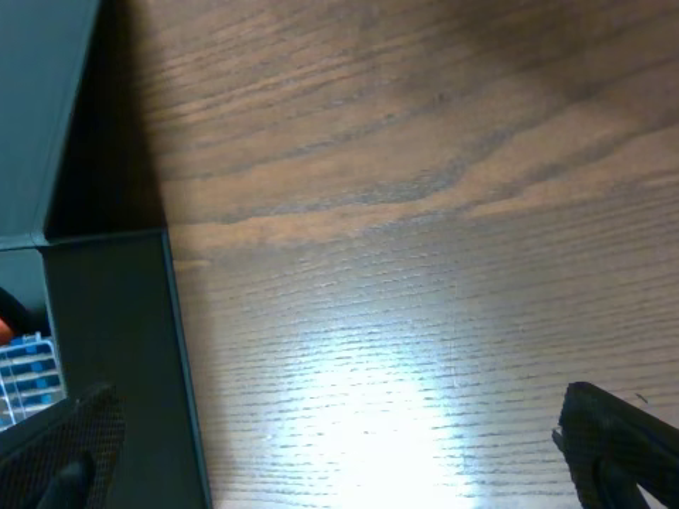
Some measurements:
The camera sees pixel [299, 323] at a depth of 24.7 centimeters.
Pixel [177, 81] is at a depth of 24.7 centimeters.
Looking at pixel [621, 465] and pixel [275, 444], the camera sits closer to pixel [621, 465].
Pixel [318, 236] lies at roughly 23.8 centimeters from the camera.
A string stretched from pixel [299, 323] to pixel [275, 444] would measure 7.5 centimeters.
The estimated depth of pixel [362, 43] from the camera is 21.9 centimeters.
